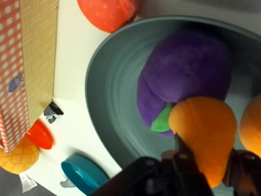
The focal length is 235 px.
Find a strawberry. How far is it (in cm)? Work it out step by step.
Position in the image: (106, 13)
Endpoints: (85, 16), (134, 16)
Apparent size = 134 - 85 = 49 px
Actual size: about 3.7 cm
Depth = focal length * actual size / apparent size = 235 * 3.7 / 49 = 17.7 cm
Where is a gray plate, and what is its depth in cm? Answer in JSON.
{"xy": [122, 125], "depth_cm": 29.3}
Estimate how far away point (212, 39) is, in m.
0.148
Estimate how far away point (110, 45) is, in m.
0.199
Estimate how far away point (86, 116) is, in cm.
36.0
